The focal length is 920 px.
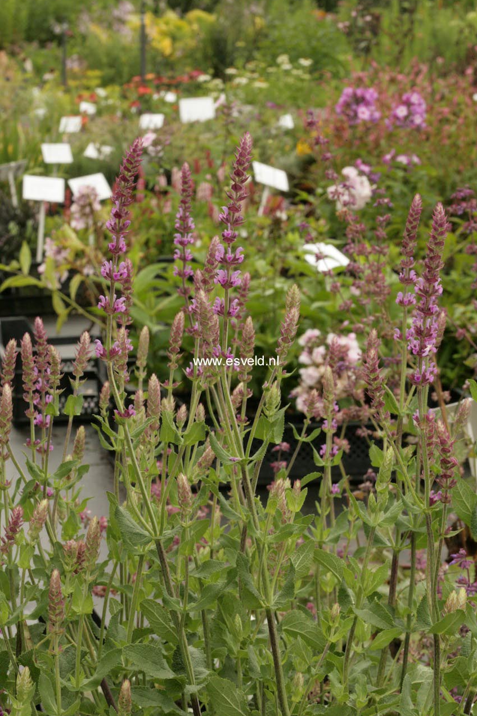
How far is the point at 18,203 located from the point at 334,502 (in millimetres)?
4071

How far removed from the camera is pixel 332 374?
62.4 inches

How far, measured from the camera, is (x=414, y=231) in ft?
4.77

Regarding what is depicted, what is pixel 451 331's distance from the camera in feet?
13.8

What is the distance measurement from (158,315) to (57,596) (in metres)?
2.89

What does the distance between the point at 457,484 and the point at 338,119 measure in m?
5.47

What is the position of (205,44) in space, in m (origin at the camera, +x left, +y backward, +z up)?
(0.56, -15.45, 5.25)

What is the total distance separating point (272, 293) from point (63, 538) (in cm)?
233

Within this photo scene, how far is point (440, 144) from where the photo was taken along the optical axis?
5.95 metres

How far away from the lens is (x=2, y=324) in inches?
166

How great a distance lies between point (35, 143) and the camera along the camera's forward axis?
7216 mm

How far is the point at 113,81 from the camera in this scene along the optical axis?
1555cm

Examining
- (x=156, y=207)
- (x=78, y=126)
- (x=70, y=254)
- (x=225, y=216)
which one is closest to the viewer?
(x=225, y=216)

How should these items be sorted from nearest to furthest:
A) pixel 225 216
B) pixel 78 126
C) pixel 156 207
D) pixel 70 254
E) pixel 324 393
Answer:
pixel 225 216 < pixel 324 393 < pixel 70 254 < pixel 156 207 < pixel 78 126

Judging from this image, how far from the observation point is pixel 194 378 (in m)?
1.54

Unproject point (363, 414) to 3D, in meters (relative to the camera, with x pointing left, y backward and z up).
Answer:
(-0.33, -2.44, -0.15)

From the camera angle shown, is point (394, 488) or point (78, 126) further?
point (78, 126)

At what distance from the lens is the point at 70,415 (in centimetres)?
165

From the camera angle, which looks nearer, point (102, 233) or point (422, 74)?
point (102, 233)

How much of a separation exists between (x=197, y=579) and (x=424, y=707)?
1.43 ft

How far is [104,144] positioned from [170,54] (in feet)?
27.9

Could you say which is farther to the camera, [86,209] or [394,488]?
[86,209]

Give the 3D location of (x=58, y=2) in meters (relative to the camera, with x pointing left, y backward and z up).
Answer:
(3.81, -19.50, 7.51)
